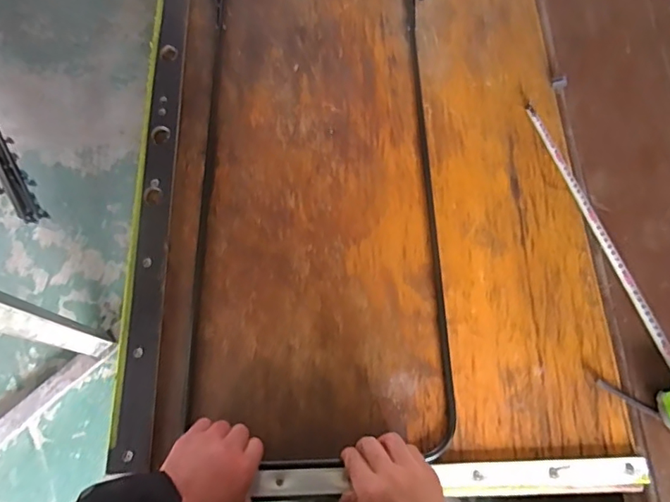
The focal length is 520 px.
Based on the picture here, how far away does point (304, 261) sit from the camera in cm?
71.5

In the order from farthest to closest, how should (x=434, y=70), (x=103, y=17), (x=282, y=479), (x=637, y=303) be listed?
(x=103, y=17), (x=434, y=70), (x=637, y=303), (x=282, y=479)

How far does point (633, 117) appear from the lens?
2.668 feet

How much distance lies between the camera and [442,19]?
2.819ft

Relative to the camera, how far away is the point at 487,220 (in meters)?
0.749

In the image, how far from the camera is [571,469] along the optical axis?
2.098 ft

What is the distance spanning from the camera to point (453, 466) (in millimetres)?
643

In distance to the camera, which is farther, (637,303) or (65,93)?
(65,93)

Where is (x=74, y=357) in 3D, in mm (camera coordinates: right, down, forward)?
(-681, 276, 1354)

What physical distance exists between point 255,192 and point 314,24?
1.056ft

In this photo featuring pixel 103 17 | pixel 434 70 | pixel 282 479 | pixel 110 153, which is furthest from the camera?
pixel 103 17

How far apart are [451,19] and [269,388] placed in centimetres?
66.2

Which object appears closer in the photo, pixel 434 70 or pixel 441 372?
pixel 441 372

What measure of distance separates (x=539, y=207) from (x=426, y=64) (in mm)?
292

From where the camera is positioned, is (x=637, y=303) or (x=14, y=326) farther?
(x=14, y=326)

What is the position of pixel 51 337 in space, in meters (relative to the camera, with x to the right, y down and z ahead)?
(-0.558, 0.169, 1.016)

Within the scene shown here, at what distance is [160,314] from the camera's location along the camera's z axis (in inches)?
26.66

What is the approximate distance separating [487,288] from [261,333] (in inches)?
12.35

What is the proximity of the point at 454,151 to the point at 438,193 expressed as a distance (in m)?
0.078

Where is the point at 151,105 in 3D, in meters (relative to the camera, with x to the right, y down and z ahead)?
(-0.278, -0.220, 0.764)

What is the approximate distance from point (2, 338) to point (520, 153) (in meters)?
1.364

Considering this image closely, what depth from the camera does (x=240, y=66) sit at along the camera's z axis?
2.655 feet

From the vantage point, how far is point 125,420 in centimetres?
63.4
